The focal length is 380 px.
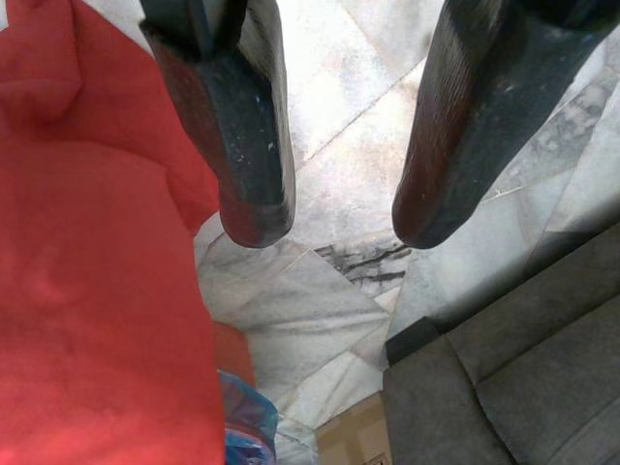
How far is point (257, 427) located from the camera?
24.84 inches

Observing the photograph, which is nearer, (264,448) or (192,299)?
(192,299)

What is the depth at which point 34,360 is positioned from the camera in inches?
8.66

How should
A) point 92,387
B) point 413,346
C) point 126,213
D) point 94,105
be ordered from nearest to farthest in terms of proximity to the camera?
point 92,387 < point 126,213 < point 94,105 < point 413,346

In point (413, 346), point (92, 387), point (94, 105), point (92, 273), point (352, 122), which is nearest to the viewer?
point (92, 387)

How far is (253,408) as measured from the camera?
65.0 cm

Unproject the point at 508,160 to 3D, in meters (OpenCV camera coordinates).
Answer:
(0.033, -0.013, 0.063)

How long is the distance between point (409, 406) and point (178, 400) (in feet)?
1.975

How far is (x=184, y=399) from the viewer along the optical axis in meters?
0.296

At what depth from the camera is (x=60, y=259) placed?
0.871 ft

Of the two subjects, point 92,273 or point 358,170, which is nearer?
point 92,273

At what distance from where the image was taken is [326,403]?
3.386 ft

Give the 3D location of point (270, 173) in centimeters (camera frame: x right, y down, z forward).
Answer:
(-0.7, -1.1, 6.8)

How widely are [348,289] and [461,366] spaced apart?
0.271 metres

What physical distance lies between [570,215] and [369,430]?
0.695m

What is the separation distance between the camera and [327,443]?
1.034 meters

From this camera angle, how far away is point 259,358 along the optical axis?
900 mm

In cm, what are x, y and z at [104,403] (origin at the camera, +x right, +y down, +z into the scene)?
(-13.3, 10.6, 24.1)

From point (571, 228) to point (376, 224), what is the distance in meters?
0.443

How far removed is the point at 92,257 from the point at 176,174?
19.9 centimetres

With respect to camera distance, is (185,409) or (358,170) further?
(358,170)

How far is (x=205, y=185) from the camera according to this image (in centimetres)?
51.5

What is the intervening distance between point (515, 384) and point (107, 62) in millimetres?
779
